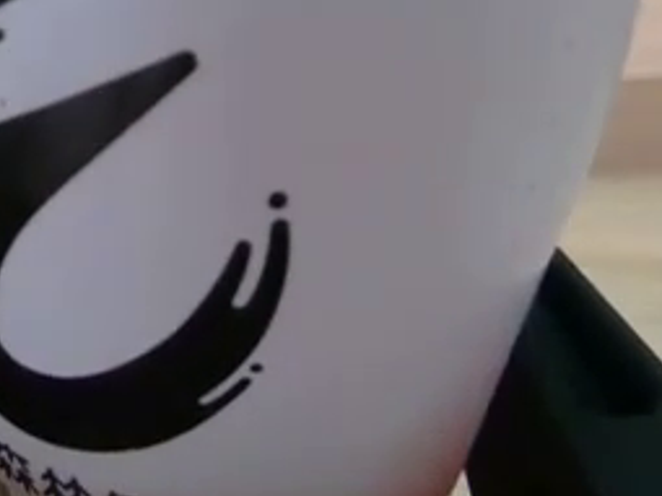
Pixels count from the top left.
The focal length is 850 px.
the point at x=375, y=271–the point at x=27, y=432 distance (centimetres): 3
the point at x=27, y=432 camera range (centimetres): 8
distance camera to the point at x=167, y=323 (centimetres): 7
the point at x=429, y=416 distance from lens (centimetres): 8
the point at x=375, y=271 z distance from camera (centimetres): 7
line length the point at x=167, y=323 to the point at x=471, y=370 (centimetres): 3
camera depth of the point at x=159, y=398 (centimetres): 7
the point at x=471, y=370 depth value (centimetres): 8
